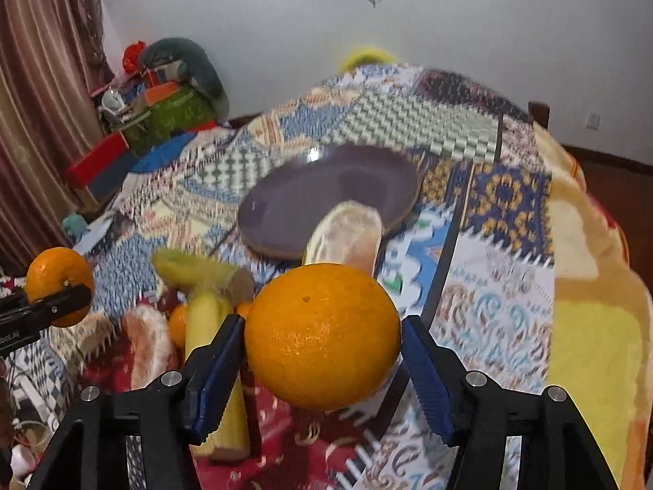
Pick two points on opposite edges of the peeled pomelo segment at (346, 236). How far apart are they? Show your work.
Real span ≈ 4.9 cm
Opposite edges: (314, 230), (380, 243)
Apparent span = √((380 − 314)² + (243 − 230)²) = 67 px
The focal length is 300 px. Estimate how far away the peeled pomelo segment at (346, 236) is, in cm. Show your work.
Distance = focal length × real span / apparent span = 300 × 4.9 / 67 = 21.9 cm
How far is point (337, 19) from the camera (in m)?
1.10
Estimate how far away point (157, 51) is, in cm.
123.9
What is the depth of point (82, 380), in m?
0.19
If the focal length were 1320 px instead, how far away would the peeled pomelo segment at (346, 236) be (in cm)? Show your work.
Distance = focal length × real span / apparent span = 1320 × 4.9 / 67 = 96.5 cm
